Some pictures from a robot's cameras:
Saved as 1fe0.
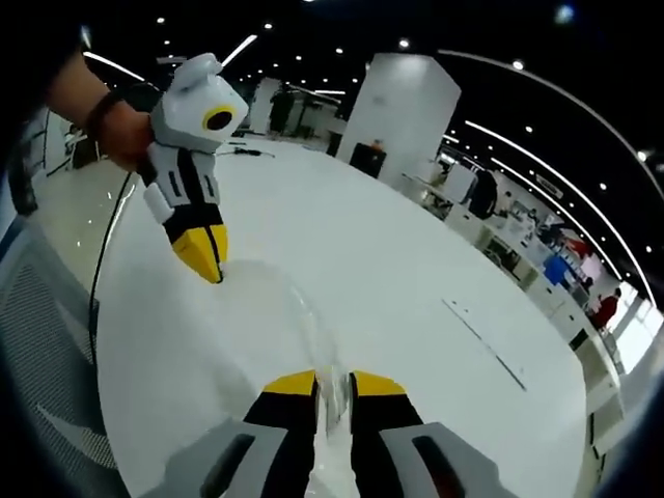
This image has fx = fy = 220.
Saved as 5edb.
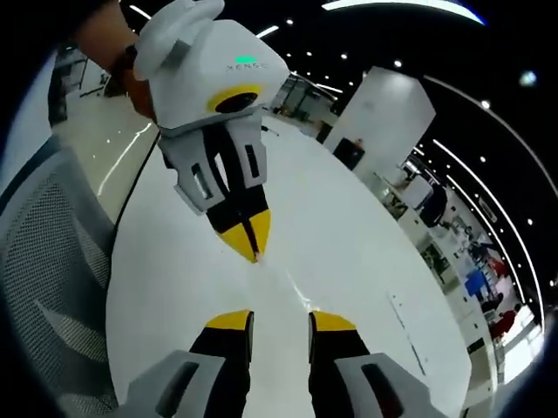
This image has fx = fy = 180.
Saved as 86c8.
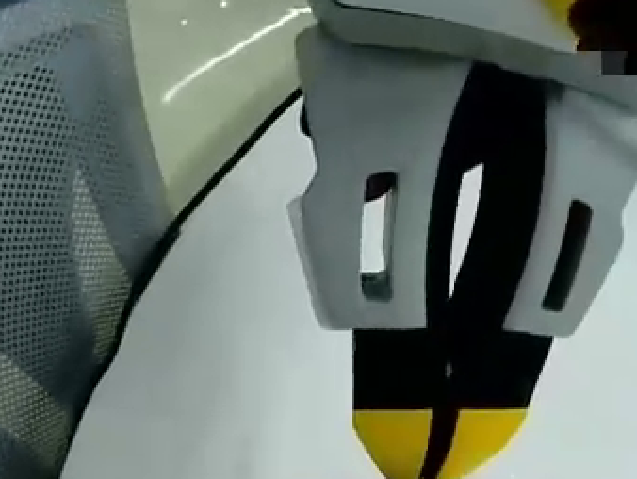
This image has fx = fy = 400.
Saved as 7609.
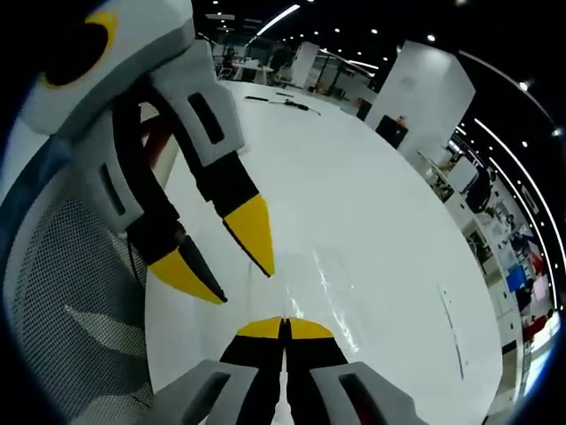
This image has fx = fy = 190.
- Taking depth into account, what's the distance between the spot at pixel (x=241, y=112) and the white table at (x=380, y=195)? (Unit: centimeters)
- 57.1cm
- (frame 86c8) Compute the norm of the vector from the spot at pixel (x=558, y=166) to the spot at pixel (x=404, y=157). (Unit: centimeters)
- 3.5cm
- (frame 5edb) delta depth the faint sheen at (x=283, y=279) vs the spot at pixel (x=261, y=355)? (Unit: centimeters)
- 11.6cm
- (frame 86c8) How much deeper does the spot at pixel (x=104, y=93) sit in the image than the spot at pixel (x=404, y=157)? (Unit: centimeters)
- 9.0cm
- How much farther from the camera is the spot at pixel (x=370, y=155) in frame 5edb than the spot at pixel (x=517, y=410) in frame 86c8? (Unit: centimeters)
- 198.5cm
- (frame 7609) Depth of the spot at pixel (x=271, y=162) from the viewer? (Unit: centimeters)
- 42.3cm
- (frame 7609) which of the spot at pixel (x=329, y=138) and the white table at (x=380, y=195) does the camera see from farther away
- The spot at pixel (x=329, y=138)
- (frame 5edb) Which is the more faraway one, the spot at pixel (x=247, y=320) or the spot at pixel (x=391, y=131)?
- The spot at pixel (x=391, y=131)
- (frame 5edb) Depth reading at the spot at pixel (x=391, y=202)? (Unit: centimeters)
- 302.9cm
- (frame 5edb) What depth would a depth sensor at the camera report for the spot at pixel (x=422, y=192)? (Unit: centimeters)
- 165.4cm
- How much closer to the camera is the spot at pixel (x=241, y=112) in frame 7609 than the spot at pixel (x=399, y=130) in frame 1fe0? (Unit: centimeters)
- 140.5cm
